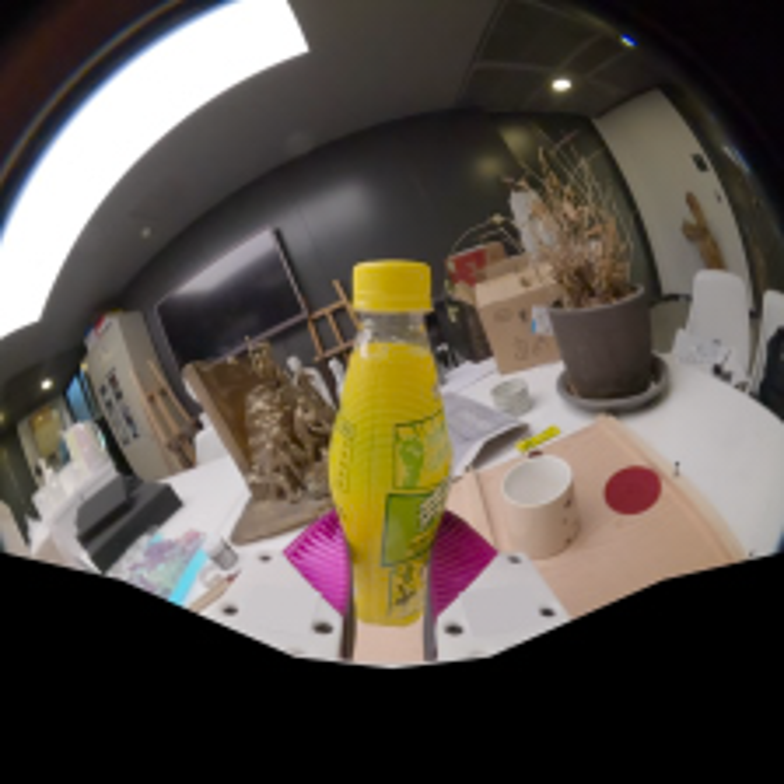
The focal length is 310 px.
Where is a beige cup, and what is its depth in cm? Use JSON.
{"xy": [544, 519], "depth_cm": 27.0}
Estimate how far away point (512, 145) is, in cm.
212.9
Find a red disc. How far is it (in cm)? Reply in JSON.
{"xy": [631, 491], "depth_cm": 29.4}
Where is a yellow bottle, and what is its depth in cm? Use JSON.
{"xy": [390, 449], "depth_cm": 10.0}
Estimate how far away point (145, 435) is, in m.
2.262
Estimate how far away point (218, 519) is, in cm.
69.3
